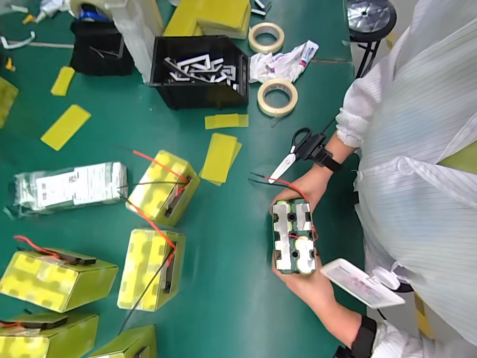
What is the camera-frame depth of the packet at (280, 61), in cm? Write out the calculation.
Edge pixels: (249, 65), (318, 47)
Physical span parallel to the image plane ≈ 22.3 cm
Span in pixels = sqrt((318 - 249)^2 + (65 - 47)^2) = 71 px
Focal length ≈ 230 px
Distance from the camera = focal length * physical span / span in pixels = 230 * 22.3 / 71 = 72.2 cm
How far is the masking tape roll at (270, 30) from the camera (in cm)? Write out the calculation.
Edge pixels: (247, 37), (284, 37)
Physical span parallel to the image plane ≈ 12.0 cm
Span in pixels = 284 - 247 = 37 px
Distance from the camera = focal length * physical span / span in pixels = 230 * 12.0 / 37 = 74.6 cm
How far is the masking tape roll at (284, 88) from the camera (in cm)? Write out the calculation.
Edge pixels: (257, 97), (298, 97)
Physical span parallel to the image plane ≈ 12.2 cm
Span in pixels = 298 - 257 = 41 px
Distance from the camera = focal length * physical span / span in pixels = 230 * 12.2 / 41 = 68.4 cm
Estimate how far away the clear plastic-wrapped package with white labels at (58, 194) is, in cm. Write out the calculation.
Edge pixels: (3, 207), (127, 188)
Physical span parallel to the image plane ≈ 32.9 cm
Span in pixels = sqrt((127 - 3)^2 + (207 - 188)^2) = 125 px
Distance from the camera = focal length * physical span / span in pixels = 230 * 32.9 / 125 = 60.5 cm
